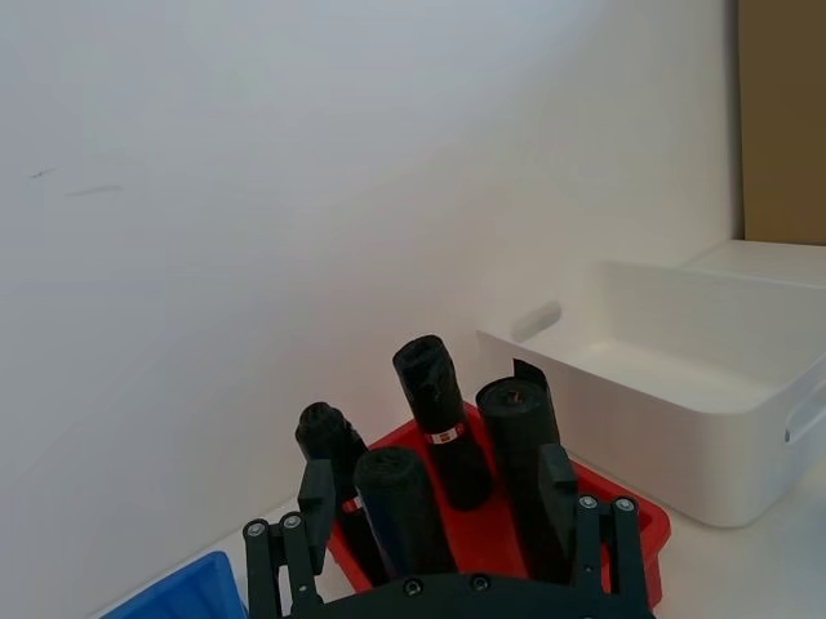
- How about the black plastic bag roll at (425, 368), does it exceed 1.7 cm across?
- yes
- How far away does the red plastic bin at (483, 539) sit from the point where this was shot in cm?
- ~42.3 cm
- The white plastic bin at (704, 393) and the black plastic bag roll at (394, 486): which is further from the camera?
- the white plastic bin
